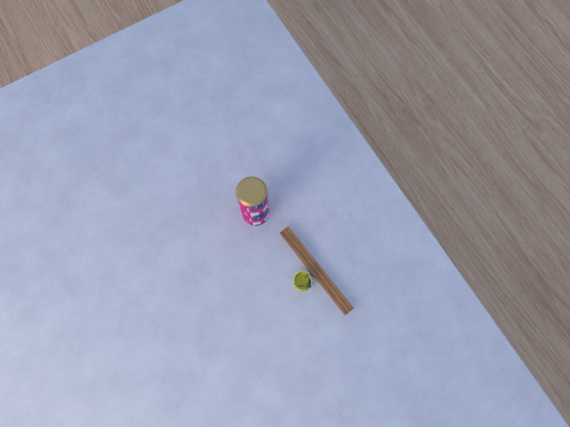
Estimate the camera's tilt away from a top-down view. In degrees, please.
16°
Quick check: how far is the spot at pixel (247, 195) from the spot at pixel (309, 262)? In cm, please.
18.8 centimetres
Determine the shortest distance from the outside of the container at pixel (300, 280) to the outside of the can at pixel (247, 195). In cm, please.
11.7 centimetres
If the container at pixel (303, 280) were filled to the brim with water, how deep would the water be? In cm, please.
2.0 centimetres
